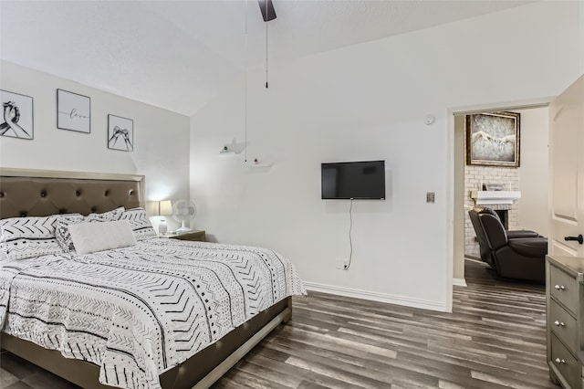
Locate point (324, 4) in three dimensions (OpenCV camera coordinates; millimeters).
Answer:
(299, -1753, 2734)

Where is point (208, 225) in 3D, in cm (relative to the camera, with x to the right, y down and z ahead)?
(-126, 46, 449)

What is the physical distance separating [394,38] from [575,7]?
1.48 metres

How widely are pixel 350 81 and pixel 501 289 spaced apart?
317 cm

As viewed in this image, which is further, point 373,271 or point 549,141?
point 373,271

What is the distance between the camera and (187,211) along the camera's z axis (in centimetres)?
427

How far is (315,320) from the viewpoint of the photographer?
2842 mm

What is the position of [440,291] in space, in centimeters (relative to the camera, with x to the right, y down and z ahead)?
(153, 100, 306)

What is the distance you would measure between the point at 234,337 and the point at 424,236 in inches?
85.4

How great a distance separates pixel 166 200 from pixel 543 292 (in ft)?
16.2

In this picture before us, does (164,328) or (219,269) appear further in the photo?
(219,269)

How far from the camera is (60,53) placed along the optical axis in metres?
2.81

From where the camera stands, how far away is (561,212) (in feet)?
7.44

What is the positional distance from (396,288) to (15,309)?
325cm

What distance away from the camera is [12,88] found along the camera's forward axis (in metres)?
2.69

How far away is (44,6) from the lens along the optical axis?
2.39m

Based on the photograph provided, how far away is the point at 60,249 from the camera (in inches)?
102

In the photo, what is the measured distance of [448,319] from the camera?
112 inches

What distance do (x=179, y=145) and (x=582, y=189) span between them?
4.45 meters

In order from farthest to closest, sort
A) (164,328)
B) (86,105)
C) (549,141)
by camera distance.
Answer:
(86,105) > (549,141) > (164,328)

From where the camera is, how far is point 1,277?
205cm

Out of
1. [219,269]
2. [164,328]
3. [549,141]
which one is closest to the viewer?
[164,328]
